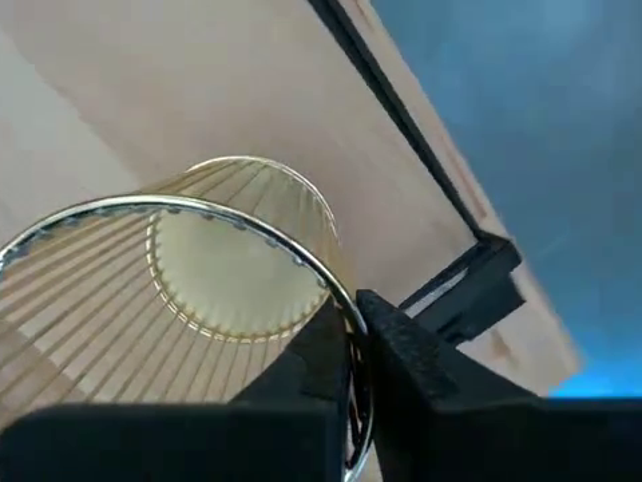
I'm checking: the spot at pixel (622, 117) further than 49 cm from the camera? yes
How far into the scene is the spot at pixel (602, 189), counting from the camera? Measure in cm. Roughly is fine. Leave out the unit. 107
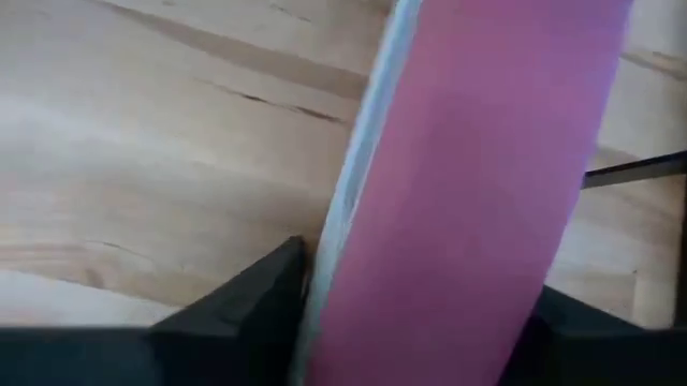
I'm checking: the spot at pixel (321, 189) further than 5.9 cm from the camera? yes
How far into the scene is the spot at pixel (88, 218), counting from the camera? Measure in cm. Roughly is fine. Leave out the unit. 10
